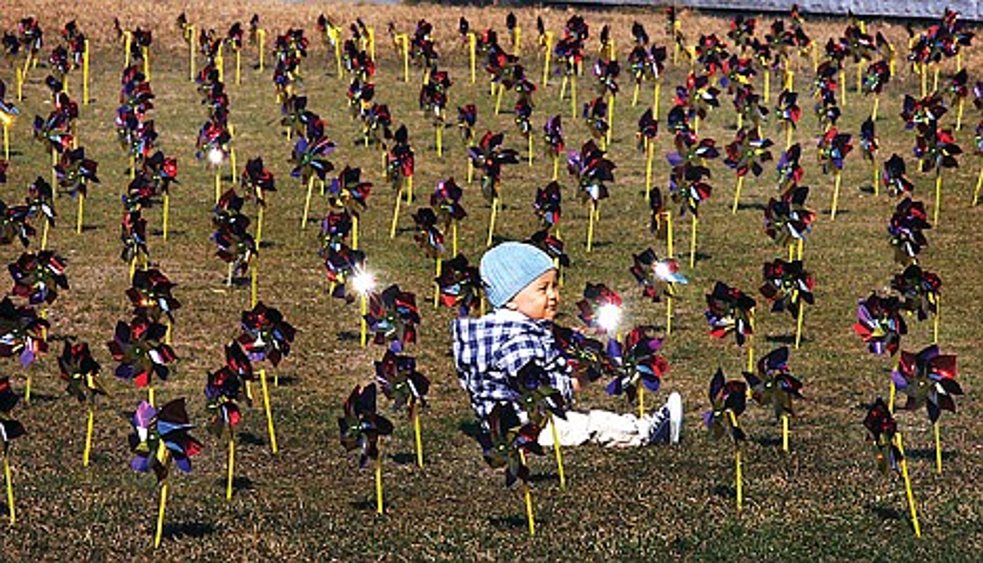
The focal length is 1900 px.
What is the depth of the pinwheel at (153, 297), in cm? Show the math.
Edge pixels: (127, 297), (176, 298)
Physical size ≈ 27.2 cm
Apparent size = sqrt((176 - 127)^2 + (298 - 297)^2) = 49 px
Depth = focal length * physical size / apparent size = 1900 * 27.2 / 49 = 1054.7 cm
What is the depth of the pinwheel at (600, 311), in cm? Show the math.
Edge pixels: (600, 282), (600, 333)
Physical size ≈ 27.5 cm
Apparent size = 333 - 282 = 51 px
Depth = focal length * physical size / apparent size = 1900 * 27.5 / 51 = 1024.5 cm
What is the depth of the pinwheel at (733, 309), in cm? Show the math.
Edge pixels: (737, 288), (737, 344)
Physical size ≈ 30.6 cm
Apparent size = 344 - 288 = 56 px
Depth = focal length * physical size / apparent size = 1900 * 30.6 / 56 = 1038.2 cm
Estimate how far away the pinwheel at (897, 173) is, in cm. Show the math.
Edge pixels: (892, 153), (907, 196)
Physical size ≈ 37.8 cm
Apparent size = sqrt((907 - 892)^2 + (196 - 153)^2) = 46 px
Depth = focal length * physical size / apparent size = 1900 * 37.8 / 46 = 1561.3 cm
